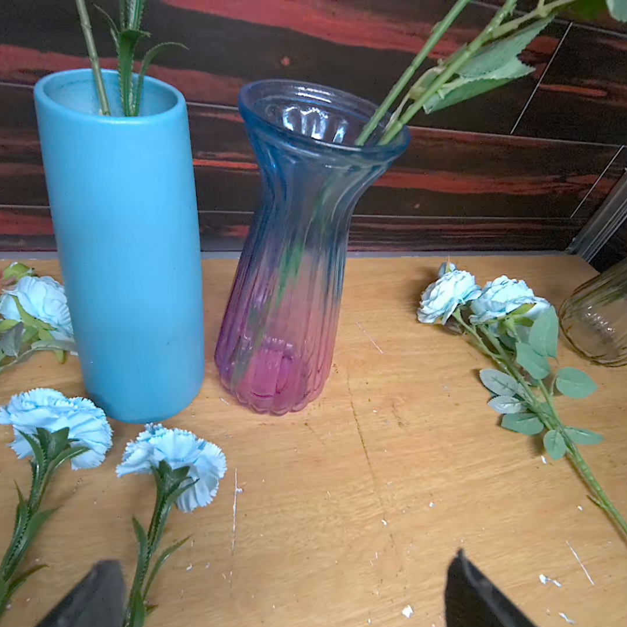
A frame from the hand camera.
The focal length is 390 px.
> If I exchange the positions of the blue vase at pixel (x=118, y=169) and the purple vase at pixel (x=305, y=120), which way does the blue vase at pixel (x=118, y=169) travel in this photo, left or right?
right
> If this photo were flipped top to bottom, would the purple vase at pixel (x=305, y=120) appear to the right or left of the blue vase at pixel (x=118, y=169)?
right
